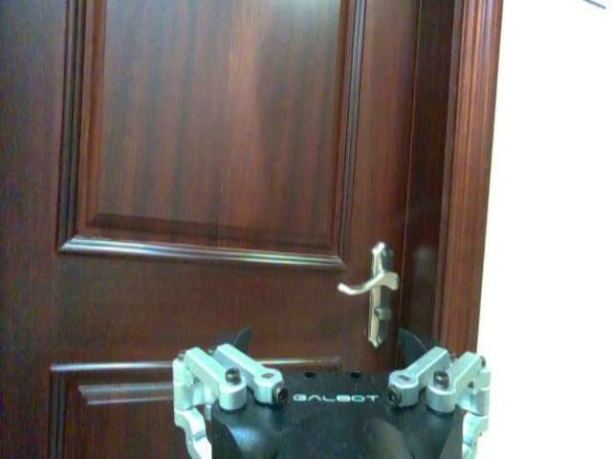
Say the depth of pixel column 76, row 258.
a: 12.1 cm b: 23.1 cm c: 84.6 cm d: 44.2 cm
Answer: d
Could you estimate how far pixel column 273, row 206 is from the camera?
a: 52.6 cm b: 168.7 cm c: 94.2 cm
Answer: a
how far between pixel column 299, row 260 and pixel column 505, row 66
a: 44.2 cm b: 22.0 cm
Answer: a
quick q: pixel column 253, row 205 under 23 cm from the cam?
a: Yes b: No
Answer: b
